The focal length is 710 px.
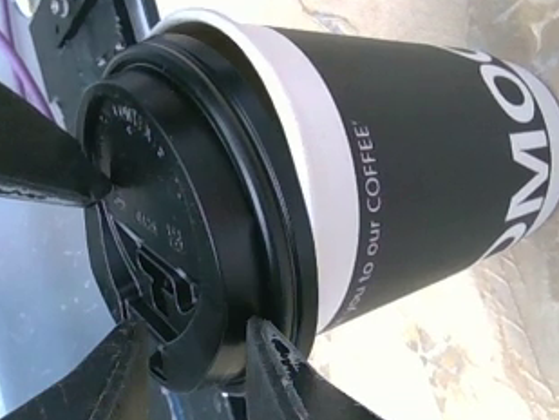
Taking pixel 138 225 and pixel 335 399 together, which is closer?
pixel 335 399

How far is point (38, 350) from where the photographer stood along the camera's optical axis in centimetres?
64.5

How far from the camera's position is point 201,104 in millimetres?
142

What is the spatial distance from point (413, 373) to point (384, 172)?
14.8cm

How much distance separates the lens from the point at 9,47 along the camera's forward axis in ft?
1.868

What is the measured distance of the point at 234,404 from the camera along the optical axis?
1.274 feet

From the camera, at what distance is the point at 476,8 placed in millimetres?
235

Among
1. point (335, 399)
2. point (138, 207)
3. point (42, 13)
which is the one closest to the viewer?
point (335, 399)

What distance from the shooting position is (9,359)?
2.379ft

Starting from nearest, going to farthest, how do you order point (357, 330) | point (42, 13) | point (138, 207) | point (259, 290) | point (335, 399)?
point (335, 399) → point (259, 290) → point (138, 207) → point (357, 330) → point (42, 13)

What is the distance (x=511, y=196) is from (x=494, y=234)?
0.011 m

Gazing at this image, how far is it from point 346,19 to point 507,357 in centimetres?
13.7

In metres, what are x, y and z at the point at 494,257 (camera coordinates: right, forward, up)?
(0.070, 0.243, -0.016)

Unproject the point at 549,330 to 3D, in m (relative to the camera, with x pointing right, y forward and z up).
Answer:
(0.083, 0.230, -0.038)

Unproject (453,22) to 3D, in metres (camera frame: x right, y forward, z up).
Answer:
(0.056, 0.243, 0.061)

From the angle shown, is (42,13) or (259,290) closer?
(259,290)

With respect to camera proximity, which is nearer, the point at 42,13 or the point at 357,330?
the point at 357,330

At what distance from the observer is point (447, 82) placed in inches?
6.98

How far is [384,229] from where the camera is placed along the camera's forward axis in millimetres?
155

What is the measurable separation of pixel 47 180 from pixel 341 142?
71 millimetres

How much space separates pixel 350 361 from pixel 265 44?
0.624ft

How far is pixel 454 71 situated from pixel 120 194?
0.088 metres

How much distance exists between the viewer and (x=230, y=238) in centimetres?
13.8
